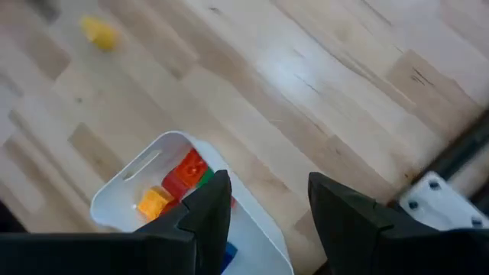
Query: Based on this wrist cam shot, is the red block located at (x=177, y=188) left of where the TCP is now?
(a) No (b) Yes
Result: (b)
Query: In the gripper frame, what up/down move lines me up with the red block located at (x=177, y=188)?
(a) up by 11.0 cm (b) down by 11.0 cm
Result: (b)
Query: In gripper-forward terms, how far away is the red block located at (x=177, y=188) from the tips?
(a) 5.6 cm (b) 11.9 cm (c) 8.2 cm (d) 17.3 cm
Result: (d)
